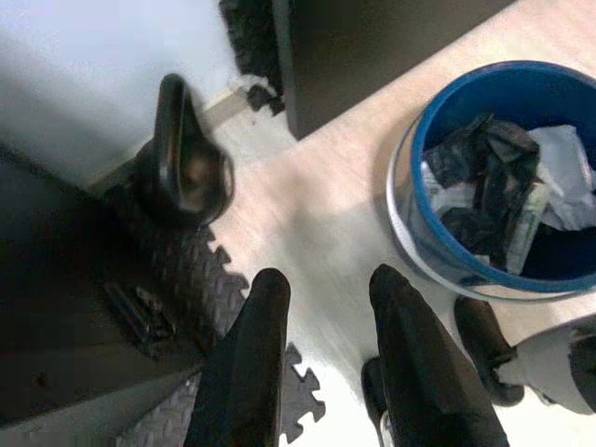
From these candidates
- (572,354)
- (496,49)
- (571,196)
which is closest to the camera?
(572,354)

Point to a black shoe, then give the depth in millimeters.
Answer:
[186,158], 585 millimeters

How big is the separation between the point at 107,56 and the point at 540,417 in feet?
2.78

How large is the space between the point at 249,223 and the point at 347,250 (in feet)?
0.62

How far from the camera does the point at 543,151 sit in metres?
0.53

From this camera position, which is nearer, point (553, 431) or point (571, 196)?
point (571, 196)

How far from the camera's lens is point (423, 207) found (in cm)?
44.6

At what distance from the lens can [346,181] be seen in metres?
0.73

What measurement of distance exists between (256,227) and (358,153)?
246 mm

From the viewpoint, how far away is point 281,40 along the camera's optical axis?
1.670 feet

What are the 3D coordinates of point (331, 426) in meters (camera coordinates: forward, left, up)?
(0.626, -0.049, -0.340)

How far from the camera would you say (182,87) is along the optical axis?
0.56 metres

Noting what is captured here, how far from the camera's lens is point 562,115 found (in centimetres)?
52.9

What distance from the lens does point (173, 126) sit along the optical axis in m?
0.53

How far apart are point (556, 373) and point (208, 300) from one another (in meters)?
0.51

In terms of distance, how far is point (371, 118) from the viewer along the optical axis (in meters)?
0.76

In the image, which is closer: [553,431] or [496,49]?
[553,431]

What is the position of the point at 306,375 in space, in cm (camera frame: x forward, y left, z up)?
(64.4, -0.7, -26.1)

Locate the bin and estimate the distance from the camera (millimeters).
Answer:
(411, 200), 480 millimeters
